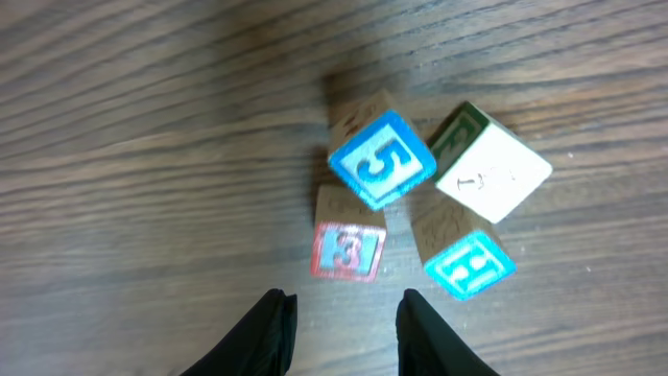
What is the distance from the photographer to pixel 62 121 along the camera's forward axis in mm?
149

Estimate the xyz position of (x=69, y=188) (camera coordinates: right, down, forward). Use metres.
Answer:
(-0.132, 0.000, 0.167)

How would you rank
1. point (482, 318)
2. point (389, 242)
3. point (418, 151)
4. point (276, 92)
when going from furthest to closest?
point (482, 318) > point (389, 242) > point (276, 92) > point (418, 151)

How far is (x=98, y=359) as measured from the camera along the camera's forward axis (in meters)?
0.24

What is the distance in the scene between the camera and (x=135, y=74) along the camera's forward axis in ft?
0.46

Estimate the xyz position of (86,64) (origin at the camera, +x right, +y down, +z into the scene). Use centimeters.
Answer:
(-10.2, -5.1, 13.7)

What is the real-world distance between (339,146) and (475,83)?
6.4 cm

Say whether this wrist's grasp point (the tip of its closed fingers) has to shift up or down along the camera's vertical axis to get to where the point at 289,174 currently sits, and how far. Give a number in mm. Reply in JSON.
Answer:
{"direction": "up", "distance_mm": 40}

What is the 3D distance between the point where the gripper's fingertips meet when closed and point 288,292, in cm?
11.1

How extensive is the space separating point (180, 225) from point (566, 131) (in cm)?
18.9

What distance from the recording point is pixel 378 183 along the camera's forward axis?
0.13 metres

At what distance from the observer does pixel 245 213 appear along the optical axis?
0.565ft

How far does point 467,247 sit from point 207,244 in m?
0.13

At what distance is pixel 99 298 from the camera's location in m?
0.21

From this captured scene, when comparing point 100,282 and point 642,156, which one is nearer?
point 642,156

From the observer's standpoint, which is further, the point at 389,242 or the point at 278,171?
the point at 389,242

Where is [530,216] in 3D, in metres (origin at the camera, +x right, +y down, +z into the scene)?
(0.098, 0.014, 0.170)

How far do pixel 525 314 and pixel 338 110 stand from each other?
0.17 m

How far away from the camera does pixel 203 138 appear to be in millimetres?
152

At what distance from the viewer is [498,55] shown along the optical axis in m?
0.13

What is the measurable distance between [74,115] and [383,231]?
0.14 meters

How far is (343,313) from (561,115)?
6.12 inches

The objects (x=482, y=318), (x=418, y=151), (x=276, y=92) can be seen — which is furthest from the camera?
(x=482, y=318)

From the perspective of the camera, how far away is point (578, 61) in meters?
0.13

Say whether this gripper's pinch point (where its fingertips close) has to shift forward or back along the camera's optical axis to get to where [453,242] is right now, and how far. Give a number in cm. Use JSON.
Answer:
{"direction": "forward", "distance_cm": 4.8}

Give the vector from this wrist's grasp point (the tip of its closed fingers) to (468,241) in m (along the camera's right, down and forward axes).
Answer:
(0.056, -0.012, 0.045)

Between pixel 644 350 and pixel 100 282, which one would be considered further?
pixel 644 350
